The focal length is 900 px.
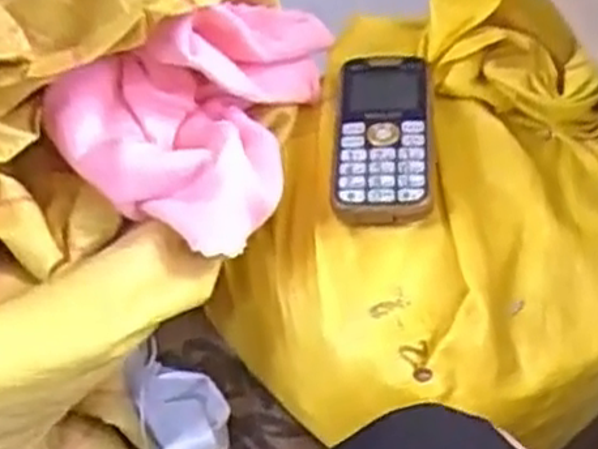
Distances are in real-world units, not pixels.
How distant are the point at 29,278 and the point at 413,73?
0.257m

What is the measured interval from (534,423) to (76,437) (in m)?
0.282

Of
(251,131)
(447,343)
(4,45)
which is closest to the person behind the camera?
(4,45)

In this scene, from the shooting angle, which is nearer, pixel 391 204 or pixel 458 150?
pixel 391 204

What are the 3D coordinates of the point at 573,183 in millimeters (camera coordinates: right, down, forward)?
(174, -26, 560)

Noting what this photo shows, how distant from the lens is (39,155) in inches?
20.31

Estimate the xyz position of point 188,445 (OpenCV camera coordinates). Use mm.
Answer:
(-64, 130, 534)

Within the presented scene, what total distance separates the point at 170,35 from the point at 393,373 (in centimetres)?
21.7

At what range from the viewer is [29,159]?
52.1 centimetres

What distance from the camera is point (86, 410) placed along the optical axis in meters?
0.569

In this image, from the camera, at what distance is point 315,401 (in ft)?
1.635

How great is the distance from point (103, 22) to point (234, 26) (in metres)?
0.073

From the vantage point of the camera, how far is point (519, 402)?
47.0 cm

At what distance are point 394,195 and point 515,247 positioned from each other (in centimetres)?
7.6

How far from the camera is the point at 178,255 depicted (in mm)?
487

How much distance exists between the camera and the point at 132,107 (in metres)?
0.528

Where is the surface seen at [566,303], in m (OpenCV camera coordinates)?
(0.148, 0.044, 0.487)

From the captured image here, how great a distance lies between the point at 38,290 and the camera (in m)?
0.468

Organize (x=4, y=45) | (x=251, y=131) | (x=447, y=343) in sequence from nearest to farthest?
1. (x=4, y=45)
2. (x=447, y=343)
3. (x=251, y=131)

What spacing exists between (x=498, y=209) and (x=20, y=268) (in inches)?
10.60

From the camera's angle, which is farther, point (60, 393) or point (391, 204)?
point (391, 204)

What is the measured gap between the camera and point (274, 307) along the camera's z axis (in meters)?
0.535
